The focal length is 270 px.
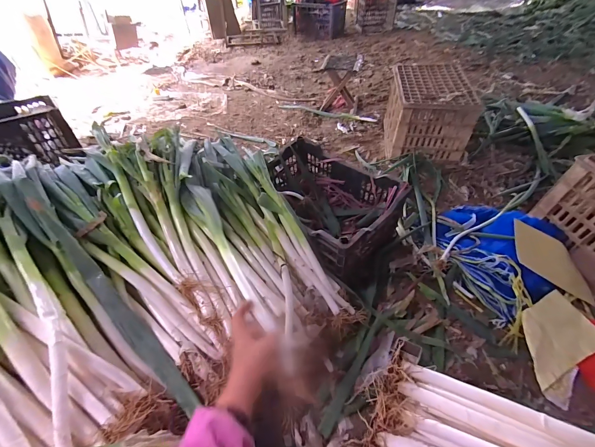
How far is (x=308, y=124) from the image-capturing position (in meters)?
1.640

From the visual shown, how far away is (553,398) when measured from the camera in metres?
0.681

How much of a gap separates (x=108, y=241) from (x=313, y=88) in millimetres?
1780

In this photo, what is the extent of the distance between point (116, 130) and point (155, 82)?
0.750 metres

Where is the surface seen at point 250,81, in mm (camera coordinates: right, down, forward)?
(-376, -1124, 2158)

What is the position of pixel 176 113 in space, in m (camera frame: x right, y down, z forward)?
(-0.825, -0.747, 1.850)

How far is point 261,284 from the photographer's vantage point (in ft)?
2.241

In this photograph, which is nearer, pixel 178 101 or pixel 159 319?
pixel 159 319

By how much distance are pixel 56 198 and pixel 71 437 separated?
517 mm

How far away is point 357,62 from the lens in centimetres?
155.5

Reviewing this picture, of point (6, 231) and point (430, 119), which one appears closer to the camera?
point (6, 231)

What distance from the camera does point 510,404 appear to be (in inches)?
15.96

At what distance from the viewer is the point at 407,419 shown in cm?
40.1

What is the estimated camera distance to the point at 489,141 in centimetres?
142.4

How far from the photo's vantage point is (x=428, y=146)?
1263 millimetres

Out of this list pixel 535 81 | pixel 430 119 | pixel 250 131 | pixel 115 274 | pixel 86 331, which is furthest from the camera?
pixel 535 81

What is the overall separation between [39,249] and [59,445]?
0.369 m

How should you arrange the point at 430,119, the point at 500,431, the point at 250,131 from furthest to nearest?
the point at 250,131, the point at 430,119, the point at 500,431

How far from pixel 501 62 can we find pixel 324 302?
2.531 metres

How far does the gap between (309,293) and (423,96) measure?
1.010 meters

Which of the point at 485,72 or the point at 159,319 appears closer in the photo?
the point at 159,319

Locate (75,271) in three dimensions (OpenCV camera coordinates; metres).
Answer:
(-0.473, 0.101, 0.581)

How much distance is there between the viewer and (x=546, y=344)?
0.723m
